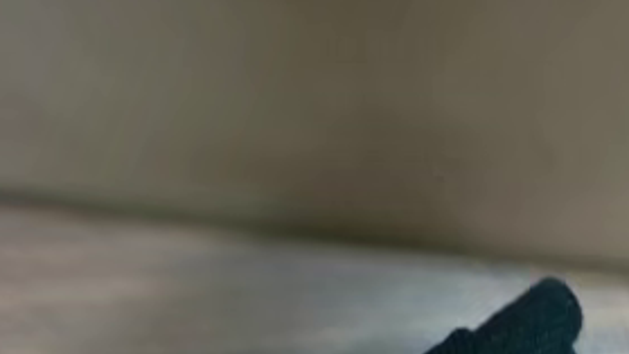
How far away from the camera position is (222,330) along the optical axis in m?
0.191

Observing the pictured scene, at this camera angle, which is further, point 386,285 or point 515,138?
point 386,285

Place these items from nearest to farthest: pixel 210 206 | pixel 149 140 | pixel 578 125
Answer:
1. pixel 578 125
2. pixel 149 140
3. pixel 210 206

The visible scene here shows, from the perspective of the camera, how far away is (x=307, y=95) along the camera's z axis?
0.454 ft

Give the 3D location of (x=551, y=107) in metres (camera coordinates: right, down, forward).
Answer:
(0.044, -0.013, 0.130)

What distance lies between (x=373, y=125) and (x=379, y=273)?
0.064 meters

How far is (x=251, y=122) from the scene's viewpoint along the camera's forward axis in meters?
0.152

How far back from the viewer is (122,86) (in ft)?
0.477

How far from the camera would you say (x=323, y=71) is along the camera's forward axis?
130 mm

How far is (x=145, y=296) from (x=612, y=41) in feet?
0.435

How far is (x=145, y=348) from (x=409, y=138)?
0.087 meters

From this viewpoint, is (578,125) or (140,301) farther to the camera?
(140,301)

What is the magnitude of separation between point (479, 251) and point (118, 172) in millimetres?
94

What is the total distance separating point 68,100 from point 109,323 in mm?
64

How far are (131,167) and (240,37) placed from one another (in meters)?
0.064

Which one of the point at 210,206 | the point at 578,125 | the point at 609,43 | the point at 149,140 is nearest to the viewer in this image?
the point at 609,43

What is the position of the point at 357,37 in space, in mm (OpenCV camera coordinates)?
(7, -23, 120)

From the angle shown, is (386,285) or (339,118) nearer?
(339,118)

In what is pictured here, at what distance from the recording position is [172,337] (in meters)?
0.191

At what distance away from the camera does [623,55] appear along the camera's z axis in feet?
0.371

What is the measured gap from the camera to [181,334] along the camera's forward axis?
191 millimetres

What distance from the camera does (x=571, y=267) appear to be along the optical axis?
0.646ft

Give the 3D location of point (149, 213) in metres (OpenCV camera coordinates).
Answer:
(-0.041, 0.009, 0.202)
